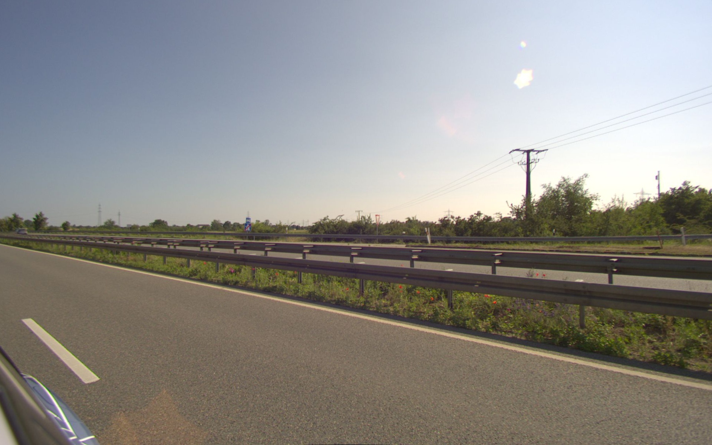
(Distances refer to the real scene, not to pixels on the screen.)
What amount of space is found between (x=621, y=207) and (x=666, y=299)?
37.6 metres

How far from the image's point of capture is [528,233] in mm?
33205

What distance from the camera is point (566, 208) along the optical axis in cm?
4365

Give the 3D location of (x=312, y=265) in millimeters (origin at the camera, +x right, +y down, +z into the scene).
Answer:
(-833, 943, 8169)

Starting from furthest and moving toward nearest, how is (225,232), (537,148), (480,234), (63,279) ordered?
(537,148) > (225,232) > (480,234) > (63,279)

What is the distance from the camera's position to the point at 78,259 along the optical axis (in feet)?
53.6

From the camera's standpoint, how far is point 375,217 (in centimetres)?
3347

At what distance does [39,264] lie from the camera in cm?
1449

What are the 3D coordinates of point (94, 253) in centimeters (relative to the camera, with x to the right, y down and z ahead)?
(-1319, 161, 1905)

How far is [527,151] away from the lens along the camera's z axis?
50477mm

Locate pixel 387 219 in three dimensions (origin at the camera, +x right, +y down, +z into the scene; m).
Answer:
(3.83, -0.21, 38.09)

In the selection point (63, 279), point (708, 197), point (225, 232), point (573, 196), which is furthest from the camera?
point (708, 197)

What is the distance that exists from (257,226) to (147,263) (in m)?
30.8

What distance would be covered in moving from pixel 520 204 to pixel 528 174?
16.9 m

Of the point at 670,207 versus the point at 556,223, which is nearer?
the point at 556,223

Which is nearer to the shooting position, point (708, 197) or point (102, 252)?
point (102, 252)

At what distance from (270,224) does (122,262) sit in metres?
34.4

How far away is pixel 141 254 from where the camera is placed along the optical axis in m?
16.8

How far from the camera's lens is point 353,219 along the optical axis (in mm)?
37504

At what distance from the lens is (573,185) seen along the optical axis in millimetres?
44104

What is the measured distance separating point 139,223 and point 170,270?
51089 mm

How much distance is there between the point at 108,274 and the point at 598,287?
12180 mm
